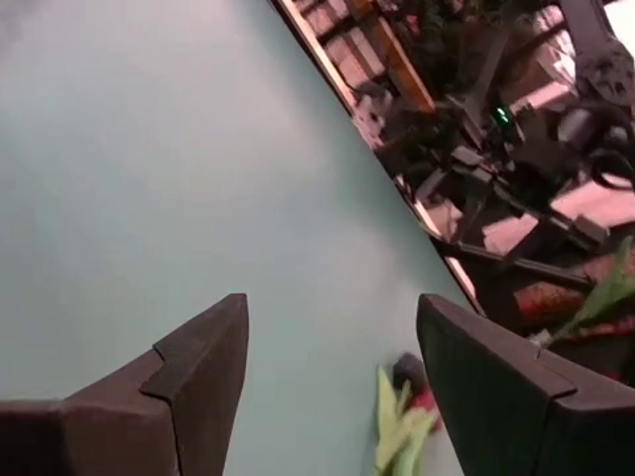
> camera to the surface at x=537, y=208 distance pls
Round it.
~19 in.
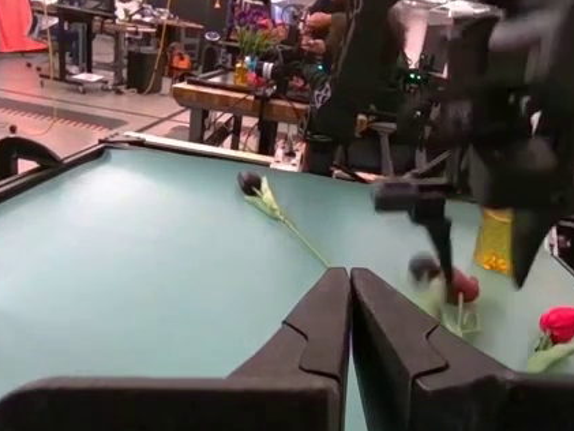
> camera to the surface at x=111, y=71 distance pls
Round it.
~208 in.
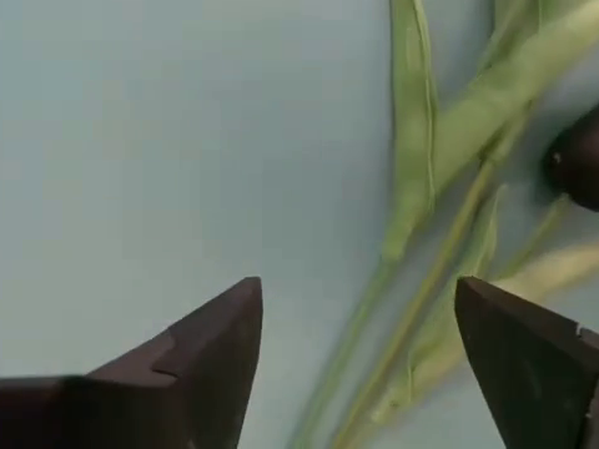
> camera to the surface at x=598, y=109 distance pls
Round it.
~5 in.
